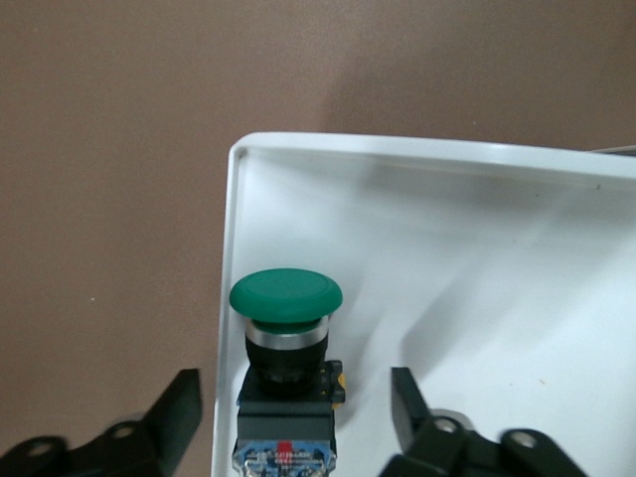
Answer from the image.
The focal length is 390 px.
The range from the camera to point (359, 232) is 0.167 m.
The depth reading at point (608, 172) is 0.122 m.
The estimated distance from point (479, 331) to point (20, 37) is 0.287 m.
